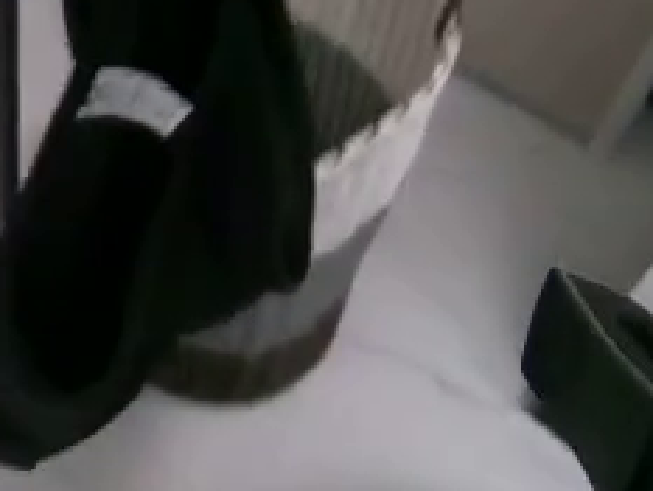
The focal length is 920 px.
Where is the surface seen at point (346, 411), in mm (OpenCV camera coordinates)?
(20, 202, 1129)

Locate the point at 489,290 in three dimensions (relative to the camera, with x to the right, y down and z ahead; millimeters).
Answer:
(215, 66, 1347)

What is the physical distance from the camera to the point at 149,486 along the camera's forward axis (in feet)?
3.214

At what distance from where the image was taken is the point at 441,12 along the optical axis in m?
0.903

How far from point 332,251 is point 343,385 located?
0.324 metres

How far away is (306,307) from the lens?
0.944 meters

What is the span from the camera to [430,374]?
1.210 metres

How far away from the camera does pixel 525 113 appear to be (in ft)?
5.476

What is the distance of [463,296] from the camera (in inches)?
52.15

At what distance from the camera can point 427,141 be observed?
1552 mm

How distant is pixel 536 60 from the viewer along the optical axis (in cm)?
163.1

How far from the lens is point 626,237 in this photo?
4.931 ft

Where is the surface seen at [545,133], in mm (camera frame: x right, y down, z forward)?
(345, -180, 1644)

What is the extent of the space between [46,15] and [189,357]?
0.846m
